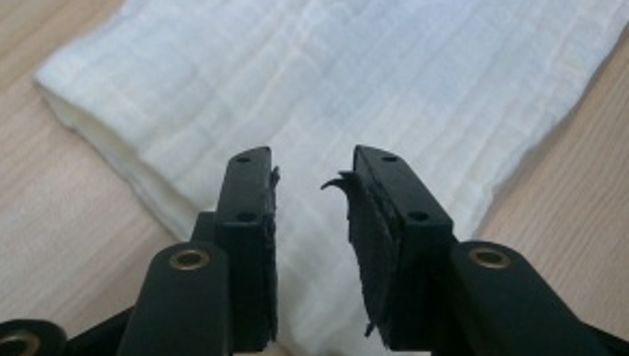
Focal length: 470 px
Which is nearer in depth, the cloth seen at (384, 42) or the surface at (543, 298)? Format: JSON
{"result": "surface at (543, 298)"}
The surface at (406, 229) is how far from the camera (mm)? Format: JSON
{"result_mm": 78}
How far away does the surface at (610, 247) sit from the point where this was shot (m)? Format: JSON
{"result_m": 0.164}
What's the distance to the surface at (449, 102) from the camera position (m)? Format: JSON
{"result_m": 0.175}
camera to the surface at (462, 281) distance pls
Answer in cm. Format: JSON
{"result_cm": 7.0}
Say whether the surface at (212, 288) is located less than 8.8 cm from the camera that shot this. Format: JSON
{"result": true}
